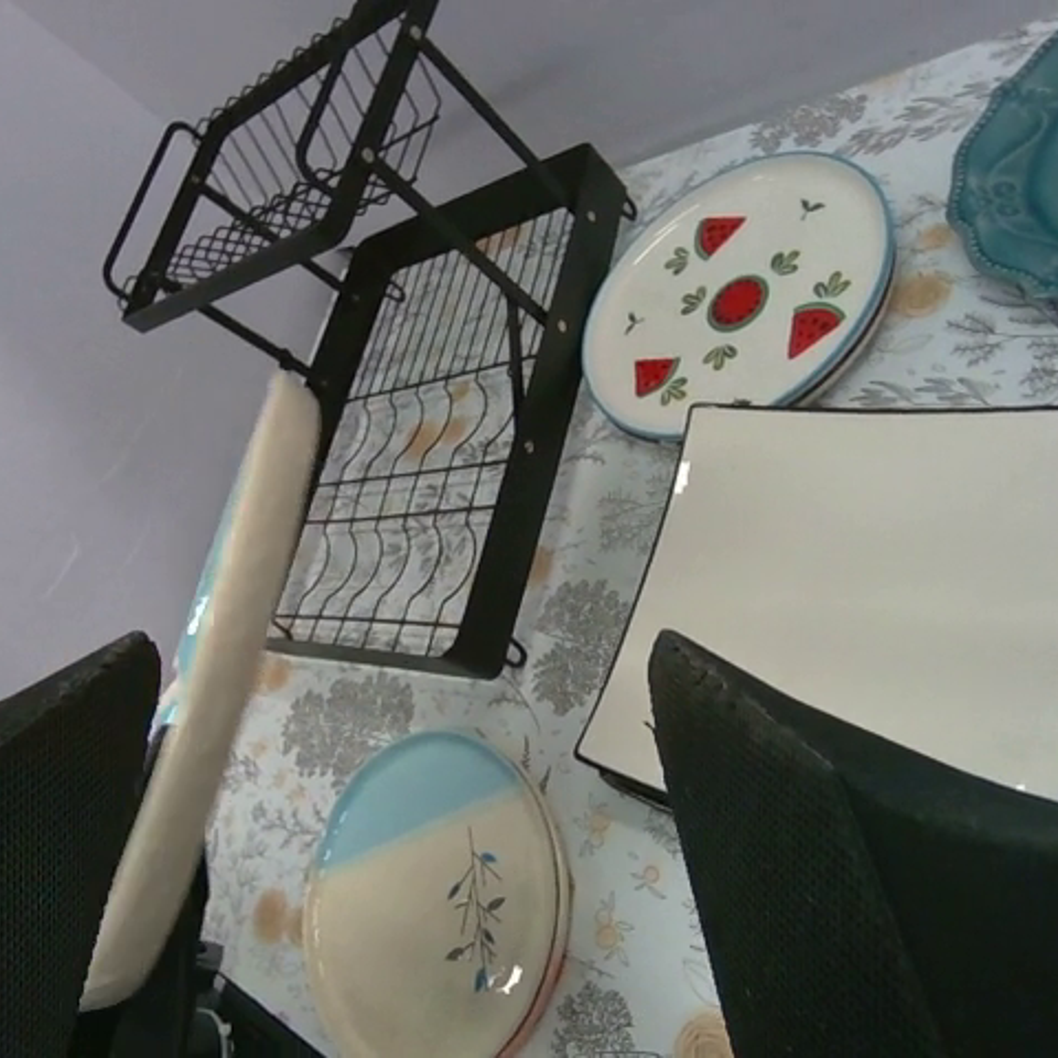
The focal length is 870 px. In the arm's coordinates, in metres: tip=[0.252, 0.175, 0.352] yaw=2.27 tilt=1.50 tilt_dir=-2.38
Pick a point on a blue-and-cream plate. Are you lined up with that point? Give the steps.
Blue-and-cream plate: at (439, 876)
Spot straight below the gripper: (984, 928)
Gap right in the picture ≈ -0.279 m
Gap up in the picture ≈ 0.064 m
Picture right, in the arm's axes = (cos(yaw), sin(yaw)) = (cos(2.27), sin(2.27)) = (-0.644, 0.765)
Picture up, in the arm's axes = (-sin(yaw), cos(yaw)) = (-0.765, -0.644)
Move = gap right × picture right + gap up × picture up = -0.279 × (-0.644, 0.765) + 0.064 × (-0.765, -0.644) = (0.131, -0.255) m
Target = tip + move = (0.252, 0.175) + (0.131, -0.255) = (0.383, -0.080) m
Distance to move = √(0.131² + (-0.255)²) = 0.287 m
Lined up (within 0.02 m)? 0.287 ≥ 0.02, so no
